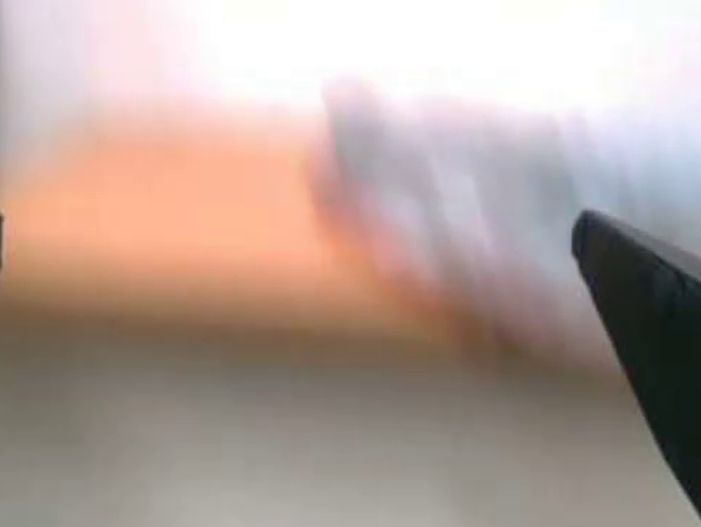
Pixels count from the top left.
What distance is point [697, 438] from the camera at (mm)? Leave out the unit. 106
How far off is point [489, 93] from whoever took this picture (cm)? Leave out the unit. 58.1
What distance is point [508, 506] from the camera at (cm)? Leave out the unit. 27.1
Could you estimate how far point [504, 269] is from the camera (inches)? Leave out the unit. 9.8
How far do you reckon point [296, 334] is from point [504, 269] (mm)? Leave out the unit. 72
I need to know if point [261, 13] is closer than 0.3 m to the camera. No
